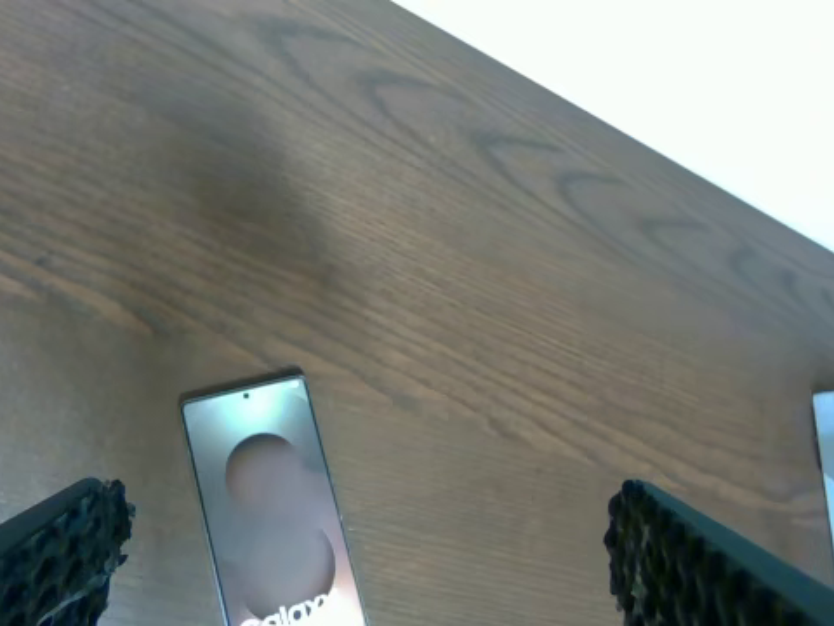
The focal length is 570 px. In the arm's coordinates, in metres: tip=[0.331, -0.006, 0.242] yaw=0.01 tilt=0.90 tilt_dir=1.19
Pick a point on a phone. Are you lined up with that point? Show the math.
Phone: pixel (258, 459)
Where the gripper would land if lowered straight down: (169, 516)
Offset right in the picture ≈ 0.043 m
Offset up in the picture ≈ 0.032 m
Picture right, in the arm's axes = (cos(yaw), sin(yaw)) = (cos(0.01), sin(0.01)) = (1.000, 0.010)
Picture up, in the arm's axes = (-sin(yaw), cos(yaw)) = (-0.010, 1.000)
Move = offset right * picture right + offset up * picture up = 0.043 * (1.000, 0.010) + 0.032 * (-0.010, 1.000) = (0.043, 0.032) m
Target = tip + move = (0.331, -0.006) + (0.043, 0.032) = (0.374, 0.026) m
Distance to move = sqrt(0.043^2 + 0.032^2) = 0.054 m
Lined up (within 0.02 m)? 0.054 >= 0.02, so no
